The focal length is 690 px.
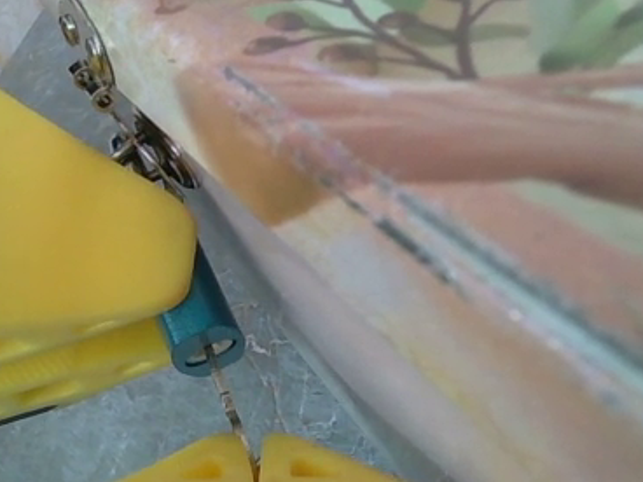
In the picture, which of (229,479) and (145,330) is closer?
(229,479)

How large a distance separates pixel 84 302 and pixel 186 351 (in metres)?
0.020

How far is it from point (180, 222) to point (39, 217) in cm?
2.0

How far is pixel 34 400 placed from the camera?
116 mm

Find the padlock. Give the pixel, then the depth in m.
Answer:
(203,329), 0.097 m

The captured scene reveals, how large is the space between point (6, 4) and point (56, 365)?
1.970ft

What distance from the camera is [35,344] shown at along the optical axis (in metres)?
0.088

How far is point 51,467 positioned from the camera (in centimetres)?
28.1

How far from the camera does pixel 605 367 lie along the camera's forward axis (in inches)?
1.79

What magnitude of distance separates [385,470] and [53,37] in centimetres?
46.1

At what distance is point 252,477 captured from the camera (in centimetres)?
7.8

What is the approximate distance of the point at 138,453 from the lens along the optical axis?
0.832 ft

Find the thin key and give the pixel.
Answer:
(228, 402)

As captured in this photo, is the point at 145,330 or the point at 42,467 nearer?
the point at 145,330

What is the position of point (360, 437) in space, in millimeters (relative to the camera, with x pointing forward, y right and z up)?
(202, 11, -57)

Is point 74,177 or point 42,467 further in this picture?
point 42,467

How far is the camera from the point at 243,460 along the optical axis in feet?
0.271

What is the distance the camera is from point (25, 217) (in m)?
0.082

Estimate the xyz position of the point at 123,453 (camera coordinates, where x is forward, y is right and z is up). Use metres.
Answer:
(0.259, -0.076, -0.081)
